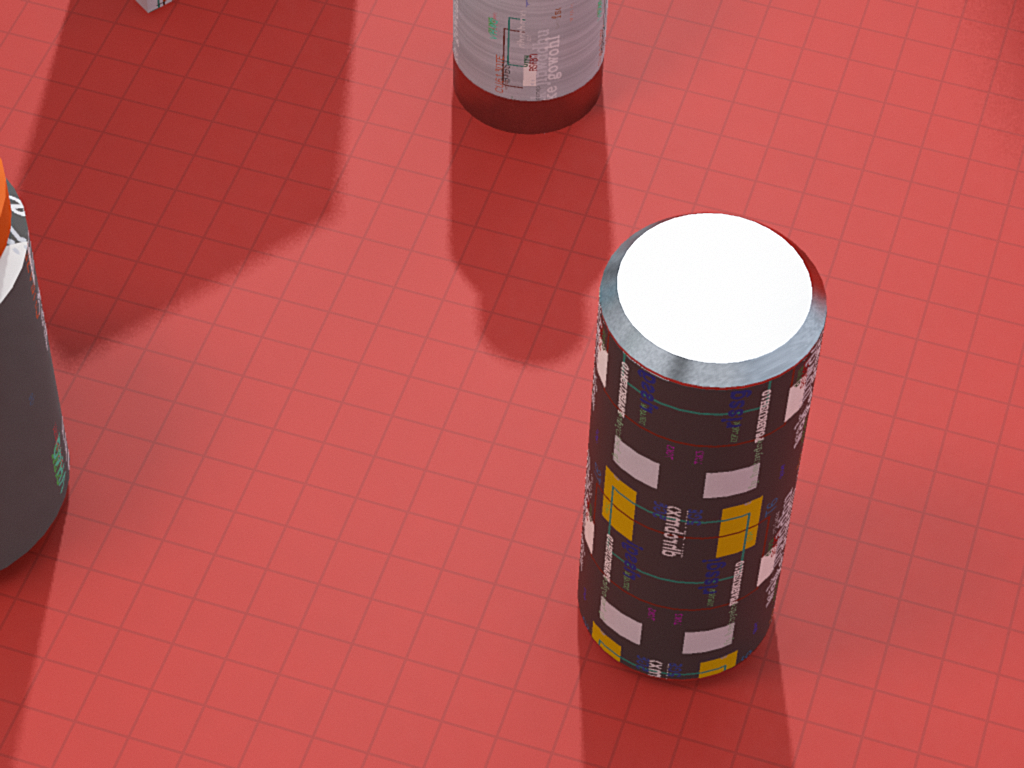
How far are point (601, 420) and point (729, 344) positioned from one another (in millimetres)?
48

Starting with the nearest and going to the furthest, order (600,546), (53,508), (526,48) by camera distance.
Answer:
1. (600,546)
2. (53,508)
3. (526,48)

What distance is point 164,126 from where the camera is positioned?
832mm

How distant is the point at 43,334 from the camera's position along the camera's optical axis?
0.693m

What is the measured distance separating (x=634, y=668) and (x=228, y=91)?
0.246 meters

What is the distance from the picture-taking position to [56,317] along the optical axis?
2.573 ft

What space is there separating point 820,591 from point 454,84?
0.213 meters

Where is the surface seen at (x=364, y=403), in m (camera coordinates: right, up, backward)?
(-0.042, -0.006, -0.767)

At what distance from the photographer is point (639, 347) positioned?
61.2 cm

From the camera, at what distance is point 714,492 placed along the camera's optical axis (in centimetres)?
64.0

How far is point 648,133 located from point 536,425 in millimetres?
120

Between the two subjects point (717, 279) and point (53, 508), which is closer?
point (717, 279)

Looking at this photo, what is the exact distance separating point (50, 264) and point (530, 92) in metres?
0.154

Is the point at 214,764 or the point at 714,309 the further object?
the point at 214,764

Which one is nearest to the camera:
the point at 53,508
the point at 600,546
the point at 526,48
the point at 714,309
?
the point at 714,309

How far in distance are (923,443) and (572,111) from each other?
0.516ft

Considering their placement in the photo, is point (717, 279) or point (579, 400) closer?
point (717, 279)

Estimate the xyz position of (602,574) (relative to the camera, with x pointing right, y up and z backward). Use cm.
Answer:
(2.3, -4.9, -68.8)

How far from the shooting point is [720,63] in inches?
33.63

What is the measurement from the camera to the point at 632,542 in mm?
666

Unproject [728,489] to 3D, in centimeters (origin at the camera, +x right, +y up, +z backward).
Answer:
(5.2, -2.5, -64.0)

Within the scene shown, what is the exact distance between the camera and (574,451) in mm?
758

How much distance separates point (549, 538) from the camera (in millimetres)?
740
